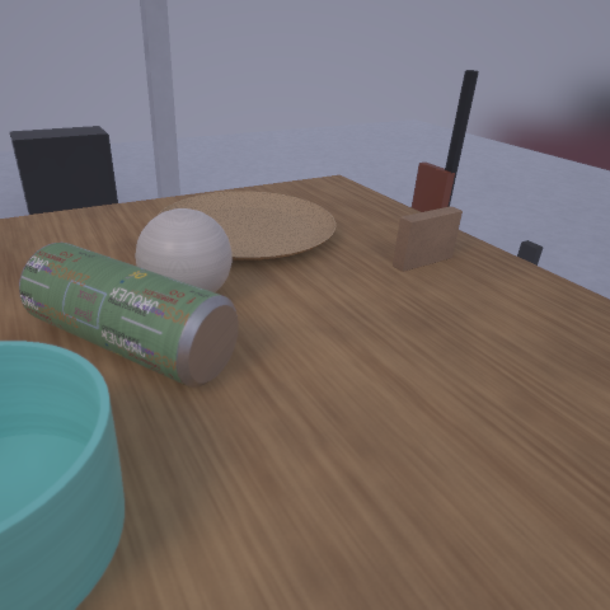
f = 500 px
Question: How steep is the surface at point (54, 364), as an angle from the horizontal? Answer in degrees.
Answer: 90

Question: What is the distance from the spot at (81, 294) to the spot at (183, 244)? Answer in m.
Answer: 0.071

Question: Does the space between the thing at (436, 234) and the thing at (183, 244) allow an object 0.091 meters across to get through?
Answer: yep

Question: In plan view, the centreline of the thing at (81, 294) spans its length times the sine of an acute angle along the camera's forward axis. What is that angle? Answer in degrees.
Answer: 28

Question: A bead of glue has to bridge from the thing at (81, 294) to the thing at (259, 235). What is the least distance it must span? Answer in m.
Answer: 0.084

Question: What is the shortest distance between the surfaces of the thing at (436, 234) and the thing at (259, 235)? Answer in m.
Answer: 0.059

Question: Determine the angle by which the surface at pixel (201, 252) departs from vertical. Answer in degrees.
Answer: 27

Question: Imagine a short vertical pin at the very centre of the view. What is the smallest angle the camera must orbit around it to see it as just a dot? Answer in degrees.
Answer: 60

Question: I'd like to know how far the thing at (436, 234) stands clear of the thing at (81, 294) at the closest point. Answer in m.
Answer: 0.179

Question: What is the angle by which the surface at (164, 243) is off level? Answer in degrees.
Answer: 51

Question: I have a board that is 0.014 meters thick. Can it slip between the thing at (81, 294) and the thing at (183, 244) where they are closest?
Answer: nope

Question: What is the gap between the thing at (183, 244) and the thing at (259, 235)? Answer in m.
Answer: 0.018

